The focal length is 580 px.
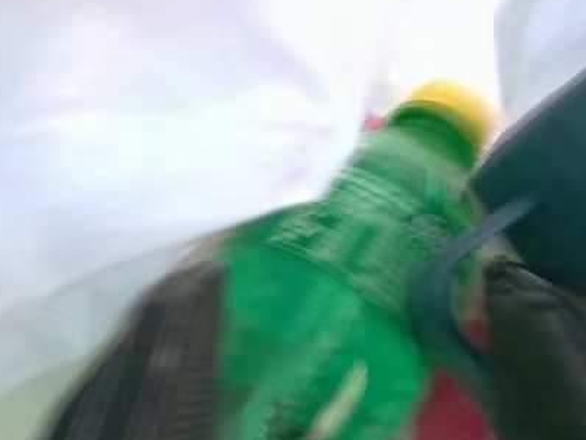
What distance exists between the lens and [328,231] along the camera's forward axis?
122mm

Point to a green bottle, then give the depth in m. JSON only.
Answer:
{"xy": [321, 267], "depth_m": 0.115}

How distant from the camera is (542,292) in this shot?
0.08m

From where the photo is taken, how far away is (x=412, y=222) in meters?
0.13

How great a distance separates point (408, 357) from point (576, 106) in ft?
0.18

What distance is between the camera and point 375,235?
4.85 inches

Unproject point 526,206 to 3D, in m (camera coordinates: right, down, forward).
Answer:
(0.042, -0.002, 0.103)

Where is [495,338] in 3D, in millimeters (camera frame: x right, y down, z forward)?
(32, 19, 89)

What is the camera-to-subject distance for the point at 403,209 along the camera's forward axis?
130 mm

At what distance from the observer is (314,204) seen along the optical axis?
0.13 meters

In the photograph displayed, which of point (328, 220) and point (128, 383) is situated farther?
point (328, 220)

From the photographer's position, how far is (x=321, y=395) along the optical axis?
0.353 ft

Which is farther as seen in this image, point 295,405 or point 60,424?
point 295,405

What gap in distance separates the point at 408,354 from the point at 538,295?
1.68 inches

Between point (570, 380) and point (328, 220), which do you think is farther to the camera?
point (328, 220)

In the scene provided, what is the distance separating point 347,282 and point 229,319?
2.4cm

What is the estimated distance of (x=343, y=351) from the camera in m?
0.11
